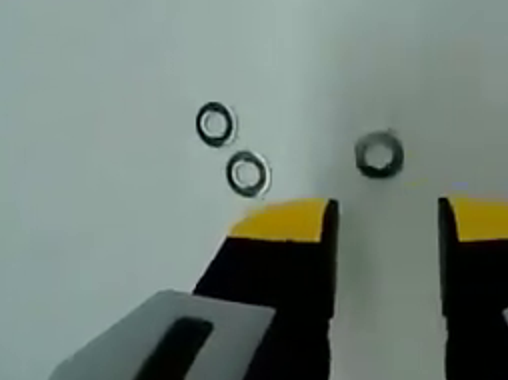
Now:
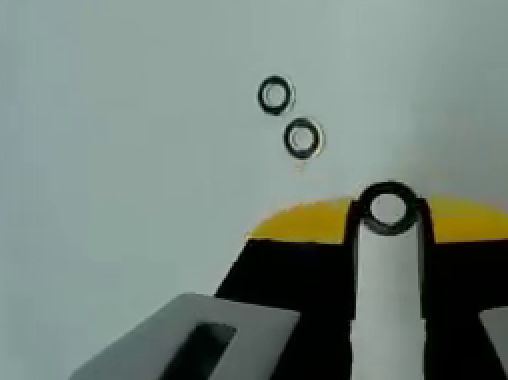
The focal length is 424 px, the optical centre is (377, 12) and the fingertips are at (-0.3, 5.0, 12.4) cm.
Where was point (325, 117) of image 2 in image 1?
[271, 151]
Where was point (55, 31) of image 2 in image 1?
out of view
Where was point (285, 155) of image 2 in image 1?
[227, 190]
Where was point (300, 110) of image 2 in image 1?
[243, 143]
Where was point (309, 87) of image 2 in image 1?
[250, 115]
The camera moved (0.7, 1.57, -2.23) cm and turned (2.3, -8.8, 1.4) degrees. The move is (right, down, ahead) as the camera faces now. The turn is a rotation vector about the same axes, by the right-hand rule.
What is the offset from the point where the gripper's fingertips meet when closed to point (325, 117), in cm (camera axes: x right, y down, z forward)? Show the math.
Same point in image 1: (271, 151)
Lens distortion: too large to triangulate
Estimated depth ~ 19.0 cm
Right of the camera = (x - centre x) * depth / focal length = (325 - 377) * 19.0 / 424 = -2.3 cm
Down from the camera = (y - centre y) * depth / focal length = (117 - 12) * 19.0 / 424 = 4.7 cm
Offset = (right, down, depth) - fingertips = (-2.3, 4.7, 19.0) - (-0.3, 5.0, 12.4) = (-2.0, -0.3, 6.6) cm
Would closing now pinch that exact spot? no
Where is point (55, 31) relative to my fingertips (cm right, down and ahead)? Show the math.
Same point in image 1: out of view, so can't triangulate
Estimated depth ~ 24.3 cm
Right of the camera ~ -23.5 cm
Down from the camera ~ 1.3 cm
Offset = (right, down, depth) - fingertips = (-23.5, 1.3, 24.3) - (-0.3, 5.0, 12.4) = (-23.2, -3.7, 11.9) cm
Would closing now pinch that exact spot? no
